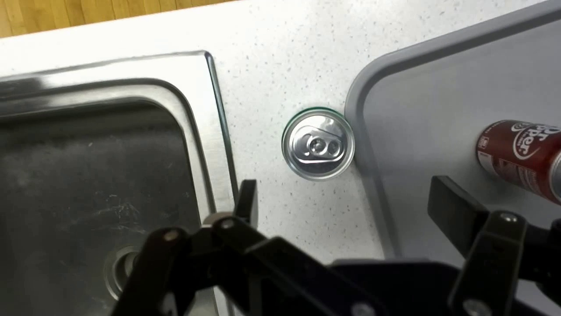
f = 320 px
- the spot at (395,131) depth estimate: 33 cm
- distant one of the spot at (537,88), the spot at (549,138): the spot at (537,88)
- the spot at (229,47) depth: 33 cm
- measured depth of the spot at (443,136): 33 cm
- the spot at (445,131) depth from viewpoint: 33 cm
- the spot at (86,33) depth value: 34 cm
